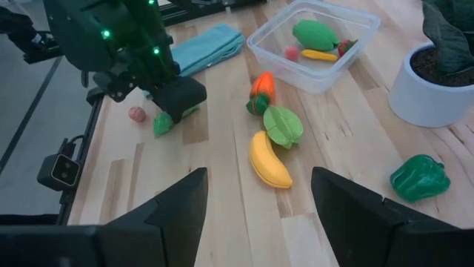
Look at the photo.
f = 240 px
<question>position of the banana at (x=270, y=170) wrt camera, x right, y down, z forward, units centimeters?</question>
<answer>(4.2, 4.6, 31.8)</answer>
